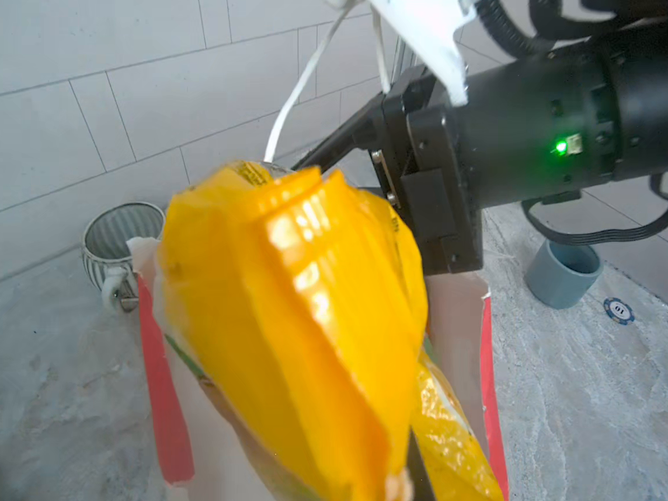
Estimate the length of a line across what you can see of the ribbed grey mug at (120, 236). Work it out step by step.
Real size: about 11.1 cm
Edges: (100, 297), (133, 202)
Size in the image = sqrt((133 - 100)^2 + (297 - 202)^2) = 101 px
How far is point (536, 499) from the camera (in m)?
0.383
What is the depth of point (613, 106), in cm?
13.8
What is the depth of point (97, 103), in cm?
47.0
